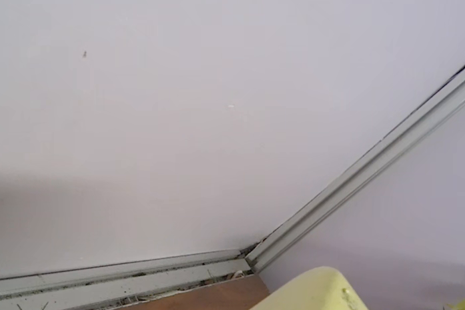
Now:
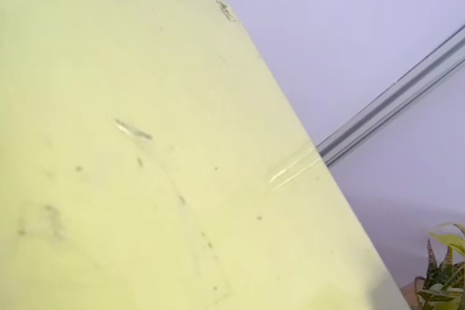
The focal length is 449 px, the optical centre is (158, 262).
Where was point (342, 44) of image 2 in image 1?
[344, 117]
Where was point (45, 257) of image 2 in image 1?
moved
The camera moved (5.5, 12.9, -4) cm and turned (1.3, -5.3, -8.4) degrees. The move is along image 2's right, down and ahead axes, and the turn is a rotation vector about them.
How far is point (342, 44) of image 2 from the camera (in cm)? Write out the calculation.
Same point in image 1: (344, 117)
Lens distortion: small, but non-square pixels can throw off triangulation
Estimated depth ≈ 50.5 cm
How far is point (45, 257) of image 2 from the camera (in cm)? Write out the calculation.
Same point in image 1: it moved, so can't triangulate
Estimated depth ≈ 8.3 cm
